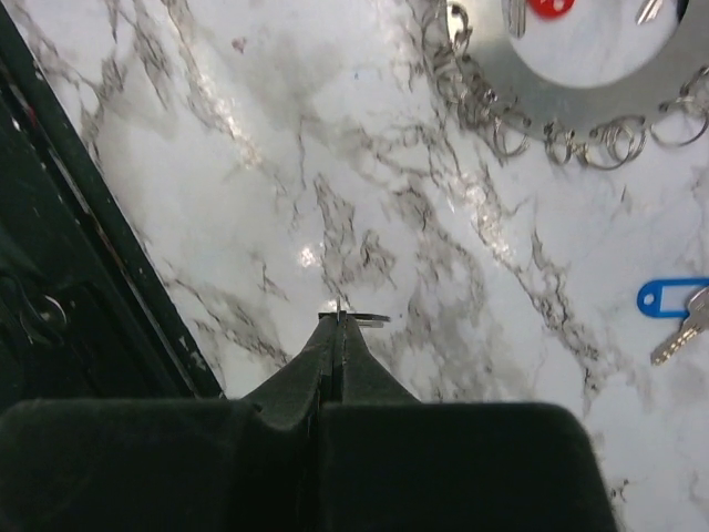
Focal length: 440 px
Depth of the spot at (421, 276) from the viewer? Its depth is about 246 millimetres.
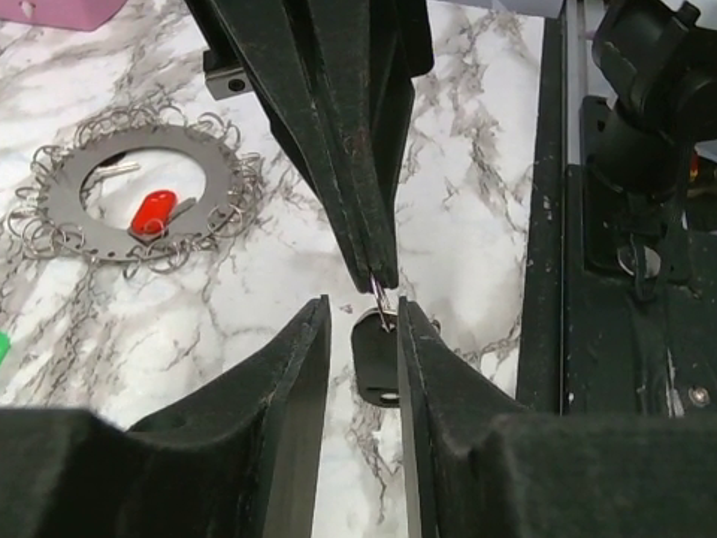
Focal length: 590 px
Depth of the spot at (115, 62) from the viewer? Its depth is about 527 millimetres.
